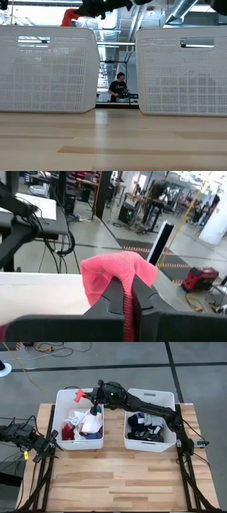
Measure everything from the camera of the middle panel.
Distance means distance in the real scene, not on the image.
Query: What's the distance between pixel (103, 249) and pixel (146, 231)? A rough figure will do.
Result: My estimate is 186 centimeters.
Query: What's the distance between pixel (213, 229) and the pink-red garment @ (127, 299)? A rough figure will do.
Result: My estimate is 466 centimeters.
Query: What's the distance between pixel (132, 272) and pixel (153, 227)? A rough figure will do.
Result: My estimate is 458 centimeters.
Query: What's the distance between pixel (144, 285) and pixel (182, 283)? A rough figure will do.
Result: My estimate is 280 centimeters.
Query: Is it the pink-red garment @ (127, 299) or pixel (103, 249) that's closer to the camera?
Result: It's the pink-red garment @ (127, 299).
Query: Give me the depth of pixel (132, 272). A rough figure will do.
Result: Depth: 10 centimeters.
